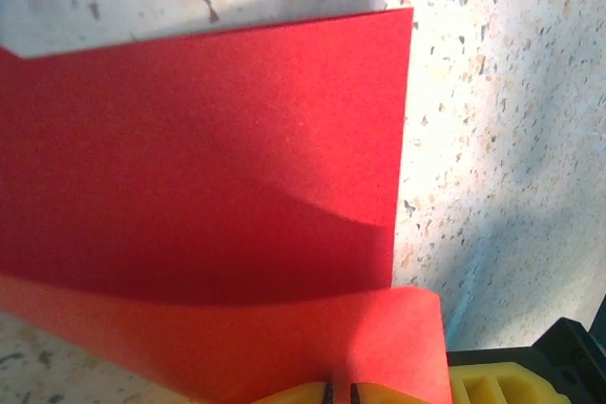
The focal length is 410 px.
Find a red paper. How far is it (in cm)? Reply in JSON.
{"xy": [204, 168], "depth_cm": 6.2}
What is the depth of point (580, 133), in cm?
19.8
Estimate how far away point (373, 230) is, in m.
0.10
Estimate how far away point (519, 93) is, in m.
0.13
